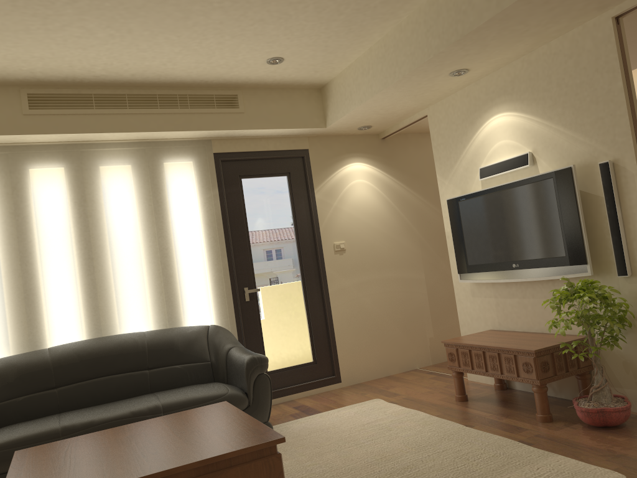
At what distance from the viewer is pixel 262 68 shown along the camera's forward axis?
4.76 metres

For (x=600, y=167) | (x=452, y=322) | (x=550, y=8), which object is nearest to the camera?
(x=550, y=8)

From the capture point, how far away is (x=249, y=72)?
4.80 metres

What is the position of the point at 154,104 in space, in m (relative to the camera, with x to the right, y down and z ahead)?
(-1.43, -1.17, 4.80)

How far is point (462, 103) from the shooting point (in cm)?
482

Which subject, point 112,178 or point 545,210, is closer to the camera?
point 545,210

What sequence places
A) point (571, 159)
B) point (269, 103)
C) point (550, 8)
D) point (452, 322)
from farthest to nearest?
point (452, 322)
point (269, 103)
point (571, 159)
point (550, 8)

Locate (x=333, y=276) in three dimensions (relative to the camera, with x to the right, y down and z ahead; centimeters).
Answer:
(16, 38, 569)

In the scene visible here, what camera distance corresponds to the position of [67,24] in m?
3.53

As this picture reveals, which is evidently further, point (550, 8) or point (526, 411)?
point (526, 411)

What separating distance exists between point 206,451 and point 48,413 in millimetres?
2169

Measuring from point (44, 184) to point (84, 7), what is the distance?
182 cm

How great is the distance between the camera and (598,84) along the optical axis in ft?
11.9

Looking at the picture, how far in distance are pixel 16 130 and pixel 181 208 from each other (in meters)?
1.46

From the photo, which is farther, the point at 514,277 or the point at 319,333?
the point at 319,333

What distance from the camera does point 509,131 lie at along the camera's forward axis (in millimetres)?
4370

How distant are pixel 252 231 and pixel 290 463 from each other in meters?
2.45

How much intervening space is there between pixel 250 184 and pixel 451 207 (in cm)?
196

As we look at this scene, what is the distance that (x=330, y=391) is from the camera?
5.52 metres

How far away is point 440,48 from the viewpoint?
3.82 m

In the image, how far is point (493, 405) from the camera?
425 centimetres

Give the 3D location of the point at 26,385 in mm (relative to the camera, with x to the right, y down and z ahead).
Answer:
(-2148, 1077, 4057)

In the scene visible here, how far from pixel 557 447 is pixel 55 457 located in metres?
2.77
